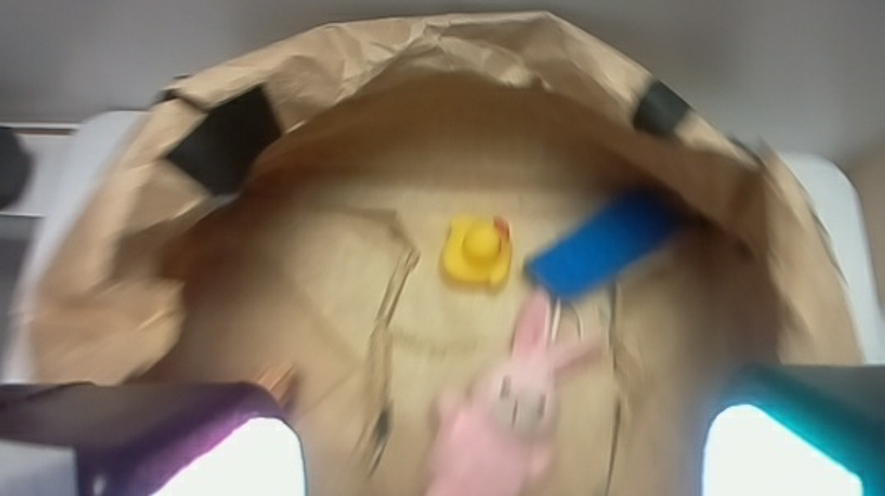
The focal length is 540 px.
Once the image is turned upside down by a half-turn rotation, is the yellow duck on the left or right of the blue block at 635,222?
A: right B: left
A
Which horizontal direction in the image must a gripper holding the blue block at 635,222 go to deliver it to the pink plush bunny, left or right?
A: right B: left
B
